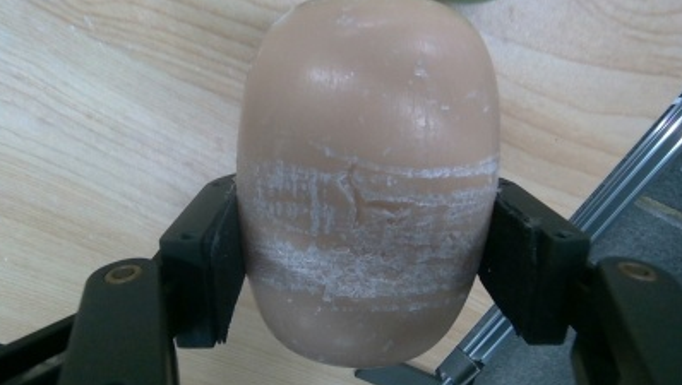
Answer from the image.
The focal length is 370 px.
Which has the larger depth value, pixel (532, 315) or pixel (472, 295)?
Between pixel (532, 315) and pixel (472, 295), the greater distance from the camera belongs to pixel (472, 295).
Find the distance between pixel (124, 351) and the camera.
The z-distance from the camera to pixel (124, 351) is 0.051 m.
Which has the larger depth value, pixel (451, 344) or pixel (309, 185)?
In terms of distance to the camera, between pixel (451, 344) and pixel (309, 185) the larger belongs to pixel (451, 344).
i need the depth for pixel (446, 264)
Measured from the camera, pixel (446, 264) is 0.080 m away.
